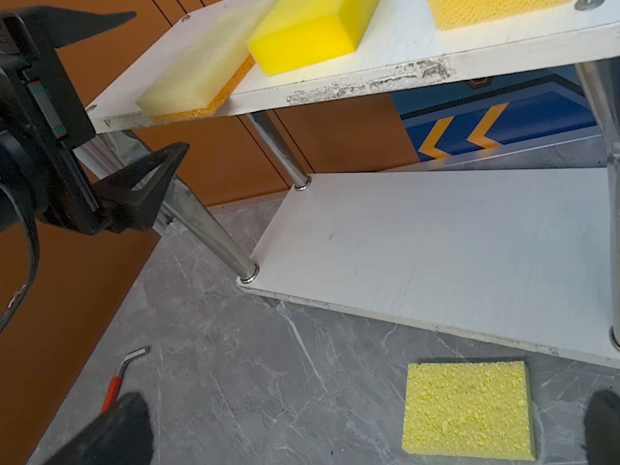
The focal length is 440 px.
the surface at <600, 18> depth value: 158 mm
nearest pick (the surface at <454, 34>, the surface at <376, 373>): the surface at <454, 34>
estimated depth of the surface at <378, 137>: 732 mm
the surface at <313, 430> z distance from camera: 537 mm
